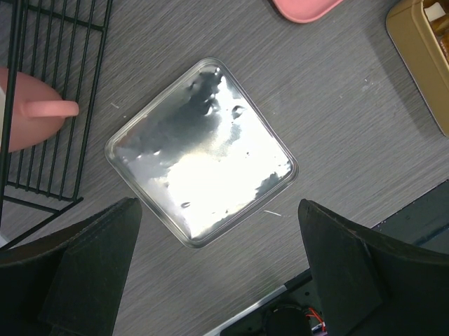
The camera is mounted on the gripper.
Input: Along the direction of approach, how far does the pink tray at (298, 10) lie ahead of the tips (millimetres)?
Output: 252 millimetres
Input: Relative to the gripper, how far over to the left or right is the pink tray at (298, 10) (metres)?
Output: 0.088 metres right
